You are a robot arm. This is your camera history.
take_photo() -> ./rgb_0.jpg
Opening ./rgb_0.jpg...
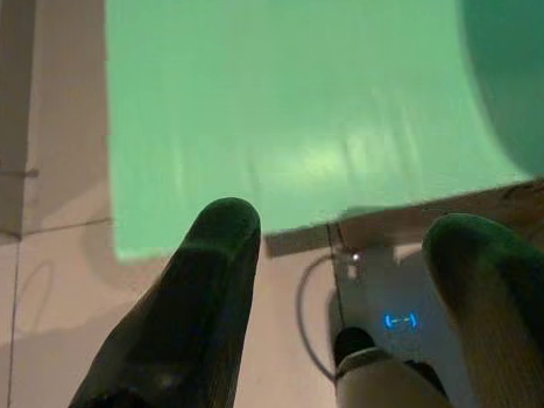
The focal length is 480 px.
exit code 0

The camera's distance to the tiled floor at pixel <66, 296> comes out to 787 millimetres.
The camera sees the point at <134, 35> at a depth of 286 millimetres.
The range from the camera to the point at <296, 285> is 698 millimetres.
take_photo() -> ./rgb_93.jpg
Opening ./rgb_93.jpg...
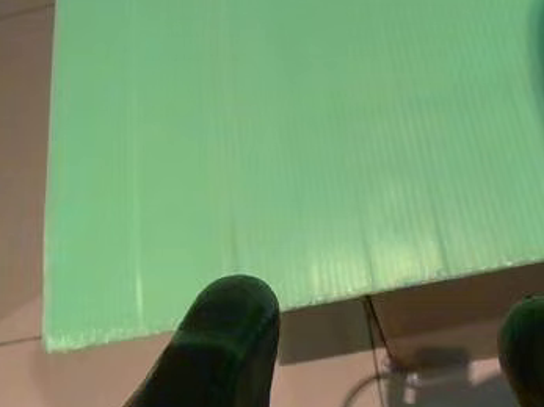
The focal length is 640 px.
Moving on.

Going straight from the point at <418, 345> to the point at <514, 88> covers 371 millimetres.
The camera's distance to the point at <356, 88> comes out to 259 millimetres.
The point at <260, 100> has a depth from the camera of 268 millimetres.
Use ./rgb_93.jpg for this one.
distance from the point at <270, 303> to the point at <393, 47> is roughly 189 millimetres
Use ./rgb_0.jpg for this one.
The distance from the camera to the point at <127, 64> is 280 millimetres.
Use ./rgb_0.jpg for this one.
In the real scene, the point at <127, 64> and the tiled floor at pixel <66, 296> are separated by 605 millimetres, point to point.
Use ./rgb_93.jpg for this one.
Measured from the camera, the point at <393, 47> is 264 millimetres away.
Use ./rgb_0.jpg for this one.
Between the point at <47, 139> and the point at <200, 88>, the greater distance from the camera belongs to the point at <47, 139>.
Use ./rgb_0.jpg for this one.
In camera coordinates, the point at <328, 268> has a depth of 693 millimetres.
